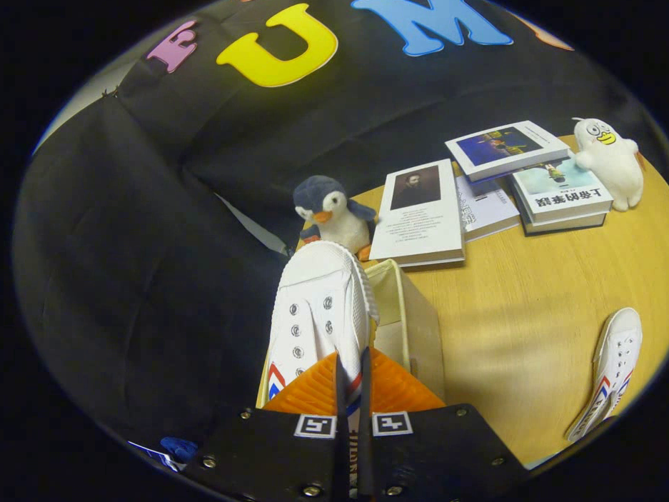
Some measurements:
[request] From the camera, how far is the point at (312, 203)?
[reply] 0.430 meters
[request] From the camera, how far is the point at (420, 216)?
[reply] 0.412 meters
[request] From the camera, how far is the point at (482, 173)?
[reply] 0.345 meters
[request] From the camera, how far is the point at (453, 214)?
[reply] 0.366 meters
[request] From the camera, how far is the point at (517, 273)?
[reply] 0.294 meters
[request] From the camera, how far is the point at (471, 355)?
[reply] 0.271 meters
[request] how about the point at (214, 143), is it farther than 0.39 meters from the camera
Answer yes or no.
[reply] Yes
